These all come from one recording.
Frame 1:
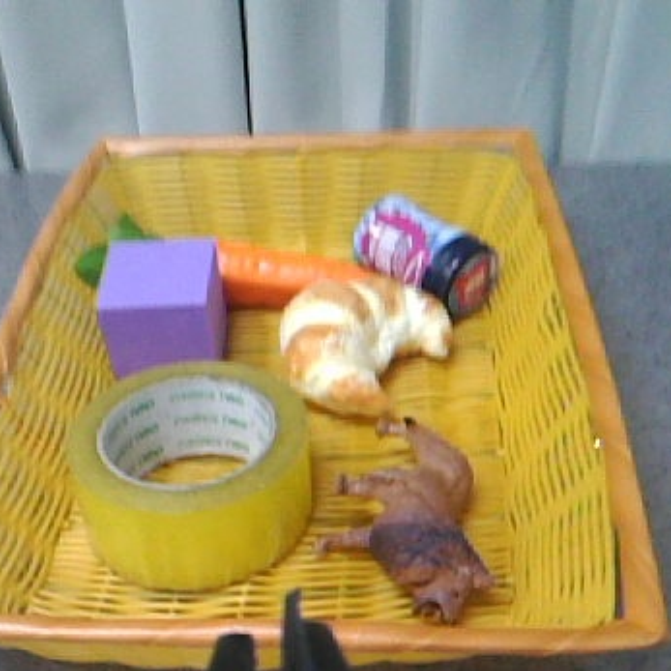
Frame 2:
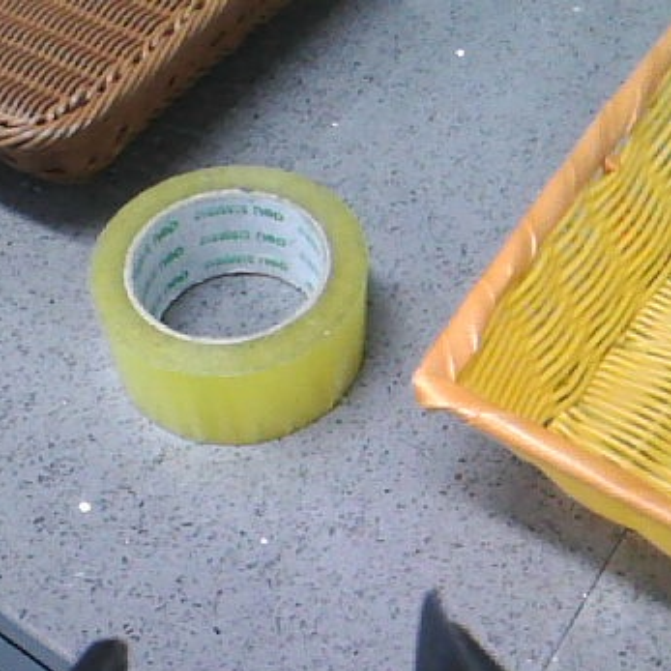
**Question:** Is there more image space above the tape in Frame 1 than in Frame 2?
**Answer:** yes

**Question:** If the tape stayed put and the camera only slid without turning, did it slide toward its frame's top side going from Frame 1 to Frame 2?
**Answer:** no

